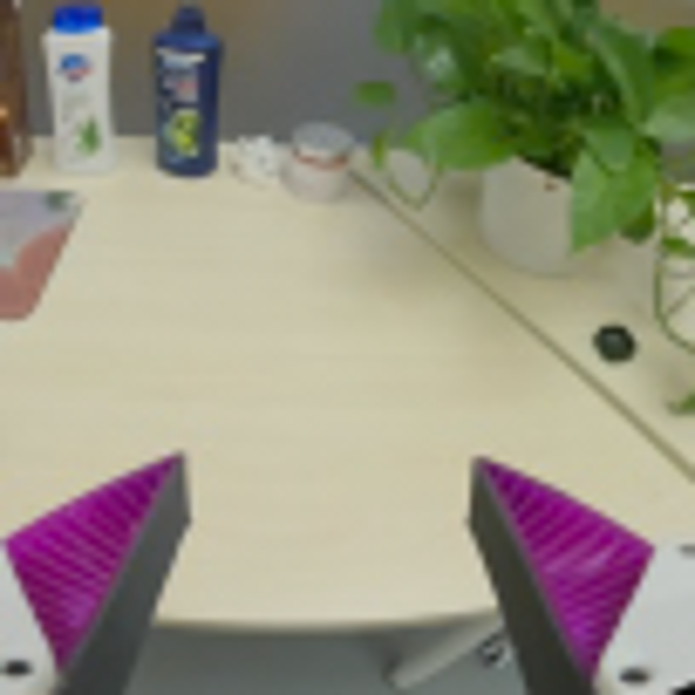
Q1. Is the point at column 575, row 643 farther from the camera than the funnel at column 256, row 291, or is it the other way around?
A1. no funnel visible

Q2. Let me check the distance from the pale table at column 282, row 337 to the point at column 657, row 180.
A2. around 34.4 centimeters

Q3. Can you tell how far the leafy potted plant at column 568, row 85 is from the camera?
A3. around 47.1 centimeters

